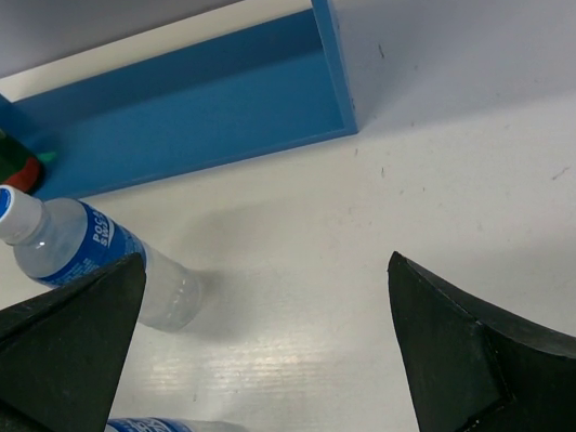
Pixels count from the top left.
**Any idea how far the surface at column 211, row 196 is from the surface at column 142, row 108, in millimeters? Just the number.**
175

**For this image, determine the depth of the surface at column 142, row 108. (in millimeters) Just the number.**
537

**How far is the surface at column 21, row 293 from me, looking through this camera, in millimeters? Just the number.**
476

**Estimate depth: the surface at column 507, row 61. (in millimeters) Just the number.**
427

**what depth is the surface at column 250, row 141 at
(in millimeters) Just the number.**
464

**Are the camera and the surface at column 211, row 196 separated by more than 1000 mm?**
no

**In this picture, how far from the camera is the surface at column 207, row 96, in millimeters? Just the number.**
512

